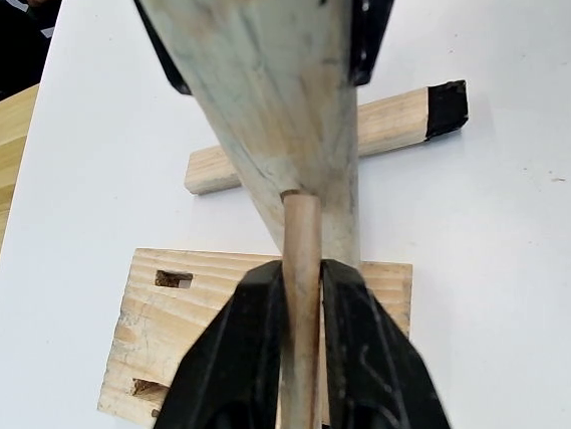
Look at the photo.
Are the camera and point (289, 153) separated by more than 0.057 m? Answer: Yes.
